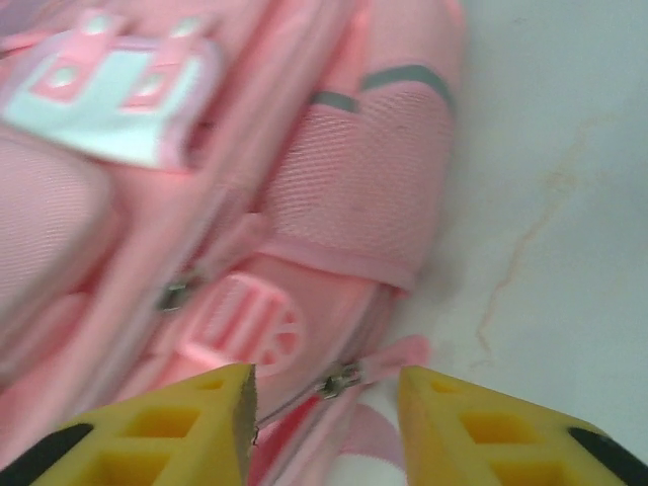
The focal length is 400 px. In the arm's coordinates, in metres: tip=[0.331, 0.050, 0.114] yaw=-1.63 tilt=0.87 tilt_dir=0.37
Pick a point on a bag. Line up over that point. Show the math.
Bag: pixel (200, 232)
Where the gripper would land: (422, 376)
Error right in the picture ≈ -0.054 m
Error up in the picture ≈ 0.049 m
Picture right, in the arm's axes = (cos(yaw), sin(yaw)) = (cos(-1.63), sin(-1.63)) = (-0.059, -0.998)
Picture up, in the arm's axes = (-sin(yaw), cos(yaw)) = (0.998, -0.059)
Move = error right × picture right + error up × picture up = -0.054 × (-0.059, -0.998) + 0.049 × (0.998, -0.059) = (0.052, 0.051) m
Target = tip + move = (0.331, 0.050) + (0.052, 0.051) = (0.383, 0.101) m
Distance to move = √(0.052² + 0.051²) = 0.073 m
Lined up already (within 0.02 m)? 0.073 ≥ 0.02, so no
